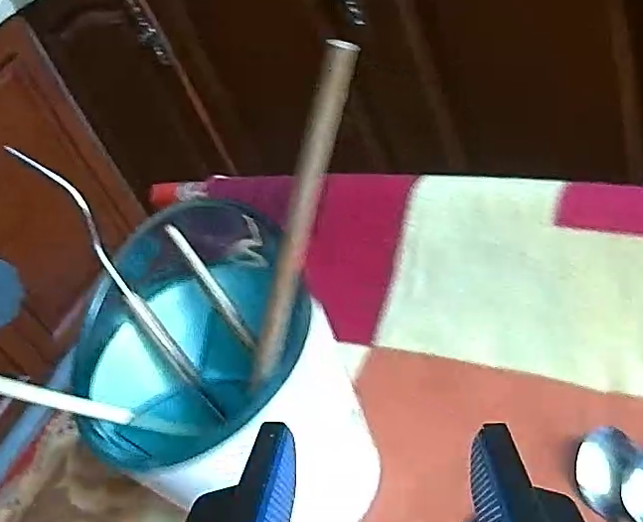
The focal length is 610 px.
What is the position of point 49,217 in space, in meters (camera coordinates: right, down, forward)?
(-0.597, -0.098, 1.249)

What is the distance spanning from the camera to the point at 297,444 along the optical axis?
0.235m

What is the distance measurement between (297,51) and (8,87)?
673 mm

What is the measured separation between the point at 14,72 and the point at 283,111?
2.054 feet

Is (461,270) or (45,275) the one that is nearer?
(461,270)

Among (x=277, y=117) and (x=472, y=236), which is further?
(x=277, y=117)

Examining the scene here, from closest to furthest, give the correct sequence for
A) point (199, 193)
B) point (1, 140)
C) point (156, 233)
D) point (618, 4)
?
point (156, 233), point (199, 193), point (618, 4), point (1, 140)

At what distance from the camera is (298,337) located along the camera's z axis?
0.227m

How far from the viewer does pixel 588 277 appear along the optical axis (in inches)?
11.93

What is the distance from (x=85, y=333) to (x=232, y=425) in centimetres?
10.3

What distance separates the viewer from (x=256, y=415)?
8.37 inches

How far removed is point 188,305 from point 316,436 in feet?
0.329

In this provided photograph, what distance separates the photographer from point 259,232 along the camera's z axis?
26.4 centimetres

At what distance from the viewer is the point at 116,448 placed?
235mm

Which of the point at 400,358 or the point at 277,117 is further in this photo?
the point at 277,117

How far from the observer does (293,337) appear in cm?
22.8

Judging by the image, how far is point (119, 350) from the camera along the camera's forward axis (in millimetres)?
284

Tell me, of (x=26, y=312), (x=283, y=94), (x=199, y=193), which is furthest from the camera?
(x=26, y=312)

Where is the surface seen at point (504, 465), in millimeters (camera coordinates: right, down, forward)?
(32, 36, 100)

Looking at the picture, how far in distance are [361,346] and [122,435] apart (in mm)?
167

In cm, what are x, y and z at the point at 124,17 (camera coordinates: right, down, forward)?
(-34.9, -42.6, 97.7)

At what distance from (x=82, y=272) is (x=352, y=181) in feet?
3.579

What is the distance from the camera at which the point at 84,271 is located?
1.345 meters
